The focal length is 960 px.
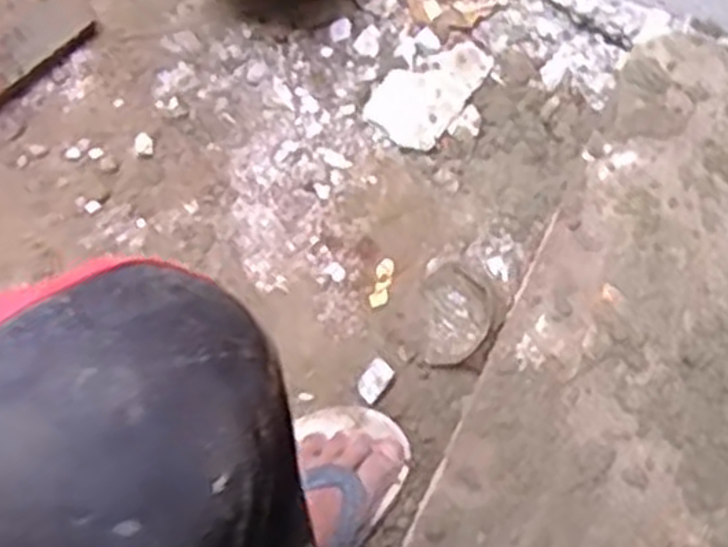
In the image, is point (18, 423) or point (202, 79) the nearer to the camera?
point (18, 423)

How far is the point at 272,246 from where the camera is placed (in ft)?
2.815

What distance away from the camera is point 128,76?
93.2 centimetres

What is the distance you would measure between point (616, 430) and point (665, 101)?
0.953 feet

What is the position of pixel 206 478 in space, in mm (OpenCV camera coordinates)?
(-51, 67, 325)

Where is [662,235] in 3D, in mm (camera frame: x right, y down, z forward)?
(248, -32, 788)

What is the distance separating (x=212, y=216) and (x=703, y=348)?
43.6 centimetres

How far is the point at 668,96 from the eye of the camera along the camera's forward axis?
820mm

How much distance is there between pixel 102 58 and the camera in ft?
3.071

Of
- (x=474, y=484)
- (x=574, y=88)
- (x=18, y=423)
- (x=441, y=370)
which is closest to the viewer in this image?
(x=18, y=423)

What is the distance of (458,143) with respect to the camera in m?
0.867

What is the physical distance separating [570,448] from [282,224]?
318mm

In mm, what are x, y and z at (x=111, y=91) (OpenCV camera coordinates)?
(-242, -176, 923)

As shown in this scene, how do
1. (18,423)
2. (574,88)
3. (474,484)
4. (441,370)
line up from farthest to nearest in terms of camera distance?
(574,88) > (441,370) > (474,484) > (18,423)

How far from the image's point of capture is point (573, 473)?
728mm

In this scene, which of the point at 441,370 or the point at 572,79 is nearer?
the point at 441,370

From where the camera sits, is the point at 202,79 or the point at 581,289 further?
the point at 202,79

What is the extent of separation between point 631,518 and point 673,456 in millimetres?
57

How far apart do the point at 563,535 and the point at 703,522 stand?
10.5cm

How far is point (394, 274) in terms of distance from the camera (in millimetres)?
842

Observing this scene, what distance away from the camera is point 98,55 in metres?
0.936

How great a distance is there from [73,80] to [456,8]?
37.8 cm

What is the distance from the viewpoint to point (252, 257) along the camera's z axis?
2.812 feet
